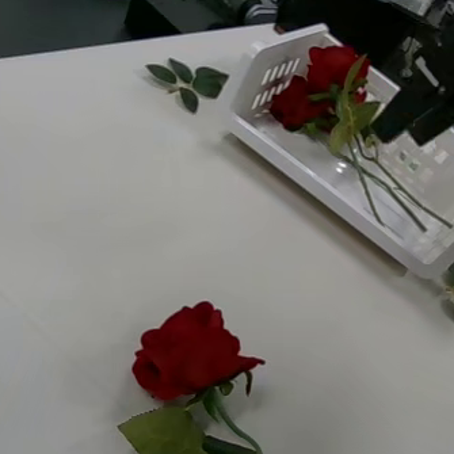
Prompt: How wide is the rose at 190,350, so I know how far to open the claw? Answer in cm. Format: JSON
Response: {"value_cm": 7.6}

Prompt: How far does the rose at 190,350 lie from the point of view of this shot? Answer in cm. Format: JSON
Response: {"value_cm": 39.5}

